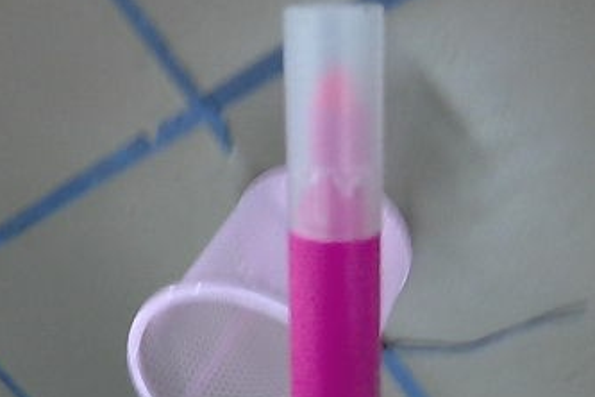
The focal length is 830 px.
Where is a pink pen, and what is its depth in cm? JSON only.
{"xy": [335, 43], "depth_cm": 12.4}
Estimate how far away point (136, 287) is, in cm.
43.1
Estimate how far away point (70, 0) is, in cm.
35.2
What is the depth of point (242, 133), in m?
0.36
